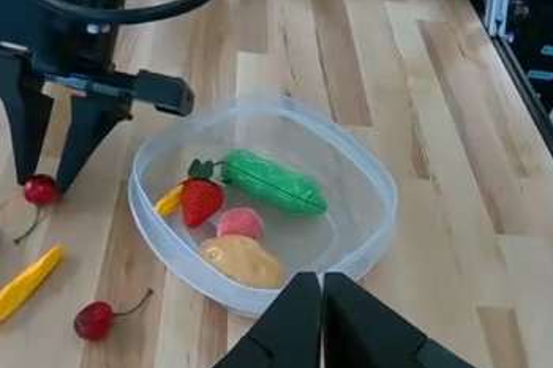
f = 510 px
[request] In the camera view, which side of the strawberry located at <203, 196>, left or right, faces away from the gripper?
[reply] left
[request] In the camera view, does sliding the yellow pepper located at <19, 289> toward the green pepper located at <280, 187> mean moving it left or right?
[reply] right
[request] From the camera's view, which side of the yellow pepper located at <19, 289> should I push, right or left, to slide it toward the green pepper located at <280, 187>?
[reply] left
